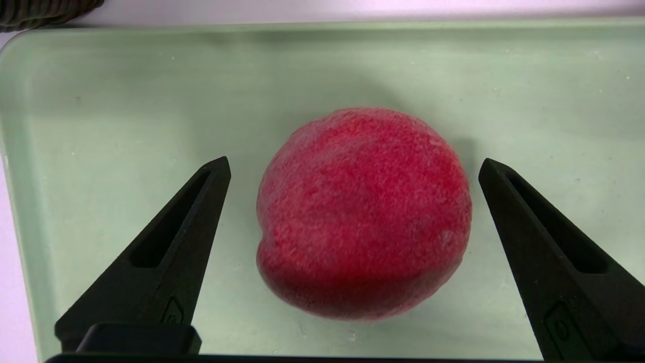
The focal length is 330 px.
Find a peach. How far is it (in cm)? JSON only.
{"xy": [364, 212], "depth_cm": 7.8}
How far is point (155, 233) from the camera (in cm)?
8.2
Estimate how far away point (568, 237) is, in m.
0.08
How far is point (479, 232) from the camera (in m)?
0.14
